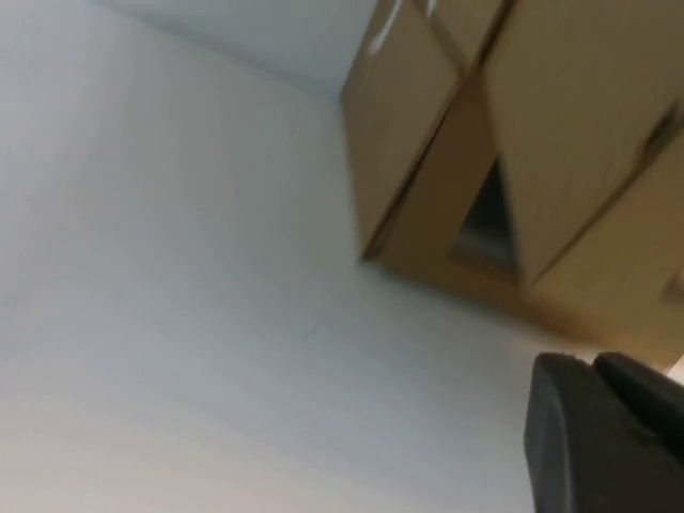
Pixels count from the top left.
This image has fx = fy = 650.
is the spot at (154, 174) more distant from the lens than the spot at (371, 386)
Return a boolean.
true
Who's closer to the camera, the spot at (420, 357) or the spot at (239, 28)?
the spot at (420, 357)
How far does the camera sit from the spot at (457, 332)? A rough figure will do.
42 cm
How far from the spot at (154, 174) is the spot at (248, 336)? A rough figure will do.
14 cm
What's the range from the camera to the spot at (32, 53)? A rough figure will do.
47 cm
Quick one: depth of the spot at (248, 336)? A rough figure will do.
34 cm
